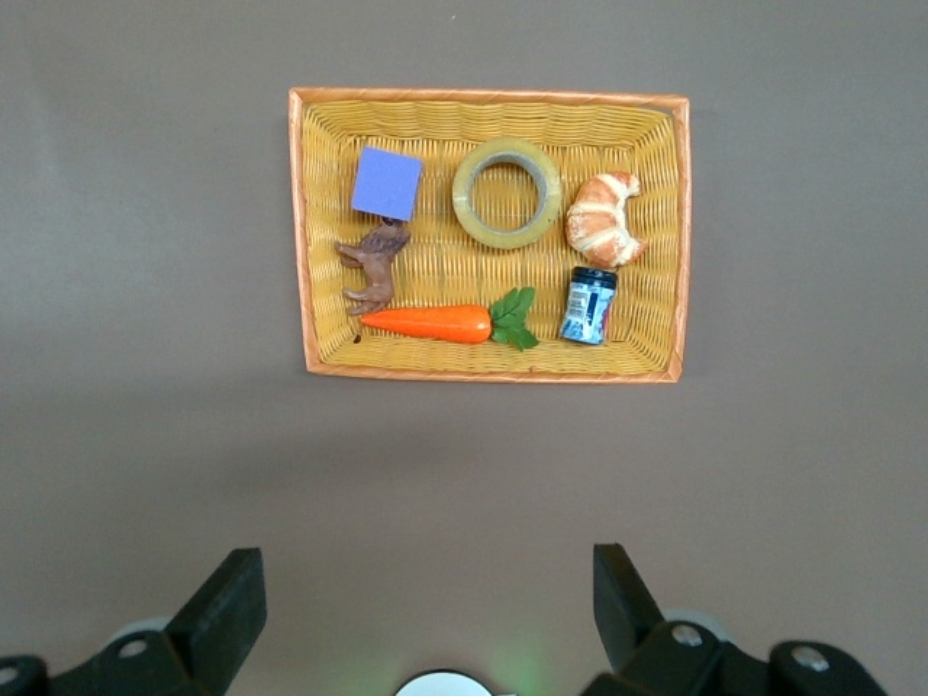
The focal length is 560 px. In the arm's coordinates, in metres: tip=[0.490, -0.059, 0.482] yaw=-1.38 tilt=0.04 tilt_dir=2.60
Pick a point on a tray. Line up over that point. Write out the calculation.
Tray: pixel (487, 366)
Spot straight below the gripper: (464, 344)
Gap right in the picture ≈ 0.024 m
Gap up in the picture ≈ -0.021 m
Picture right, in the arm's axes = (cos(yaw), sin(yaw)) = (cos(-1.38), sin(-1.38)) = (0.190, -0.982)
Picture up, in the arm's axes = (-sin(yaw), cos(yaw)) = (0.982, 0.190)
Move = gap right * picture right + gap up * picture up = 0.024 * (0.190, -0.982) + (-0.021) * (0.982, 0.190) = (-0.016, -0.028) m
Target = tip + move = (0.490, -0.059) + (-0.016, -0.028) = (0.474, -0.087) m
Distance to move = sqrt((-0.016)^2 + (-0.028)^2) = 0.032 m
Lined up already (within 0.02 m)? 0.032 >= 0.02, so no
